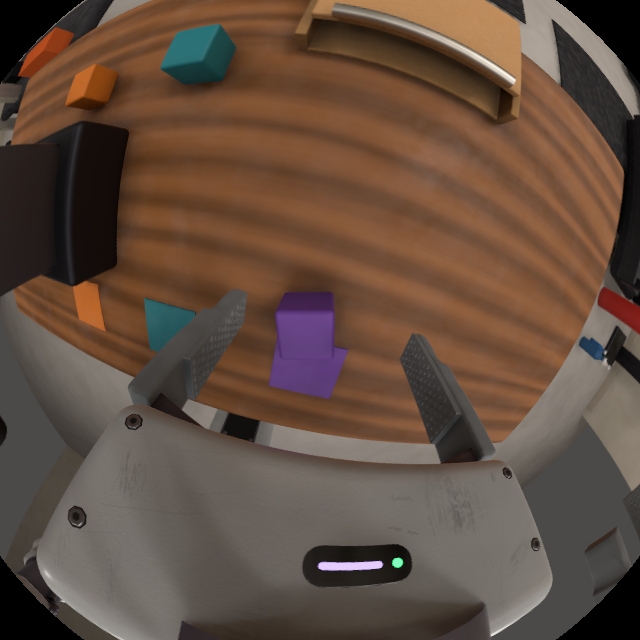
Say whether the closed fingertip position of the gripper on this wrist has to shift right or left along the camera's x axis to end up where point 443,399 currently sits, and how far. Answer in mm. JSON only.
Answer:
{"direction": "right", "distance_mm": 50}

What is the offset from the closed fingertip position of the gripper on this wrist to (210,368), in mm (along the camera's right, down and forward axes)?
(-54, 16, -49)

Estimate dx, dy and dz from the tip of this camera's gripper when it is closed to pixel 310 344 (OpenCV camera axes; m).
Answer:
(-0.014, 0.016, 0.060)

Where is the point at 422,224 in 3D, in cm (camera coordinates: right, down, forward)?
(9.8, -9.1, 20.2)

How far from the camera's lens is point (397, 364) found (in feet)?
0.899

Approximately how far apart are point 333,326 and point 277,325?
0.154ft

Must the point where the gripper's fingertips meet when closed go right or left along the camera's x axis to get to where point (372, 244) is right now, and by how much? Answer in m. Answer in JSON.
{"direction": "right", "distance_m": 0.044}

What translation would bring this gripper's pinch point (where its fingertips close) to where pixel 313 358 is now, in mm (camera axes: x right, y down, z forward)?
(-11, 29, 67)

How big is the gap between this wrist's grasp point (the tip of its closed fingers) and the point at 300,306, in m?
0.062

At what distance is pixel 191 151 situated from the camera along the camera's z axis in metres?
0.173

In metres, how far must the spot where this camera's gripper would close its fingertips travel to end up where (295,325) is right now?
0.058

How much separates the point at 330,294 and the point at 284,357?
0.073 metres

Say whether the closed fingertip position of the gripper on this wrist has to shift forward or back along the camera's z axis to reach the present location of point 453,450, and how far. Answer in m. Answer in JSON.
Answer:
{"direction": "back", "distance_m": 0.066}

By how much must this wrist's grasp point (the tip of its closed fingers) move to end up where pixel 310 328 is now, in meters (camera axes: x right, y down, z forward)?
(-0.013, 0.002, 0.053)

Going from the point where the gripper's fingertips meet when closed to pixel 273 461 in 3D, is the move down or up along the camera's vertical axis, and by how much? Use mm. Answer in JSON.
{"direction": "down", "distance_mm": 22}

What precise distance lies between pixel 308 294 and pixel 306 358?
61mm

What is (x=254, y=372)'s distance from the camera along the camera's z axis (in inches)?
11.28

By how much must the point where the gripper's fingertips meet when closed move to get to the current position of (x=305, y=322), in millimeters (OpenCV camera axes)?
(-17, -3, 51)

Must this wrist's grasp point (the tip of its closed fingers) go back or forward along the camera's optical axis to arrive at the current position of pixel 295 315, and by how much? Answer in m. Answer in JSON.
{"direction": "forward", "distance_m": 0.048}

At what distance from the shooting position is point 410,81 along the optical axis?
0.135 meters
